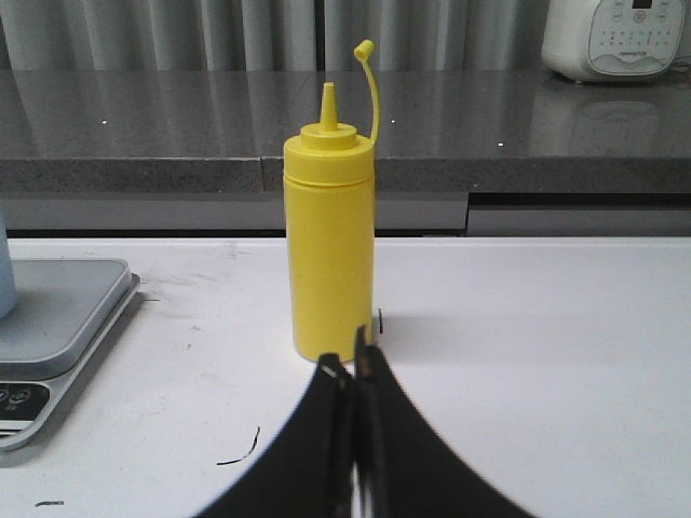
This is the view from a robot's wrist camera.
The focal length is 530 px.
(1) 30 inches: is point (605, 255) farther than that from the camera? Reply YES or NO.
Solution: NO
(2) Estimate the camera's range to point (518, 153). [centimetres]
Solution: 56.6 centimetres
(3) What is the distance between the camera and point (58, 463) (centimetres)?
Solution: 32.5 centimetres
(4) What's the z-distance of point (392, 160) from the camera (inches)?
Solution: 22.0 inches
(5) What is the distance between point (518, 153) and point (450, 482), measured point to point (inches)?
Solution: 21.4 inches
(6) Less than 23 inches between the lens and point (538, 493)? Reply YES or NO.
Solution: YES
